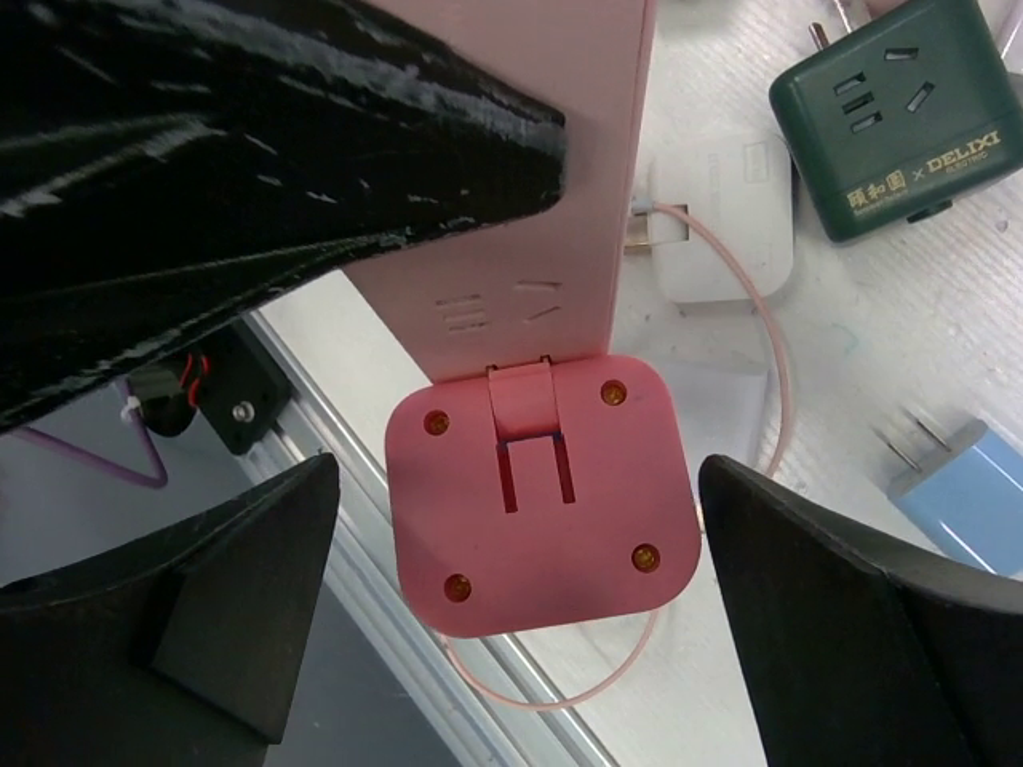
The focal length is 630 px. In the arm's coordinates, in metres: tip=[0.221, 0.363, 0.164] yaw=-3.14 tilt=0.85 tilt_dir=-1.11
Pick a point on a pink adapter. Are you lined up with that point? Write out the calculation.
Pink adapter: pixel (545, 510)
Where the gripper would land, going straight down: (518, 469)
Offset right in the image ≈ 0.014 m
Offset up in the image ≈ -0.004 m
Image right, in the arm's axes = (cos(yaw), sin(yaw)) = (cos(-3.14), sin(-3.14)) = (-1.000, -0.002)
Image up, in the arm's axes = (-sin(yaw), cos(yaw)) = (0.002, -1.000)
Move = offset right × image right + offset up × image up = 0.014 × (-1.000, -0.002) + (-0.004) × (0.002, -1.000) = (-0.014, 0.004) m
Target = tip + move = (0.221, 0.363) + (-0.014, 0.004) = (0.207, 0.367) m
Length of the move = √((-0.014)² + 0.004²) = 0.015 m
Lined up (within 0.02 m)? 0.015 < 0.02, so yes
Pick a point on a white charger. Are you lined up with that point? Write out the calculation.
White charger: pixel (729, 179)
Where the gripper would land, going straight down: (518, 469)
Offset right in the image ≈ 0.023 m
Offset up in the image ≈ 0.088 m
Image right, in the arm's axes = (cos(yaw), sin(yaw)) = (cos(-3.14), sin(-3.14)) = (-1.000, -0.002)
Image up, in the arm's axes = (-sin(yaw), cos(yaw)) = (0.002, -1.000)
Move = offset right × image right + offset up × image up = 0.023 × (-1.000, -0.002) + 0.088 × (0.002, -1.000) = (-0.023, -0.088) m
Target = tip + move = (0.221, 0.363) + (-0.023, -0.088) = (0.198, 0.275) m
Length of the move = √((-0.023)² + (-0.088)²) = 0.091 m
Lined up (within 0.02 m)? 0.091 ≥ 0.02, so no
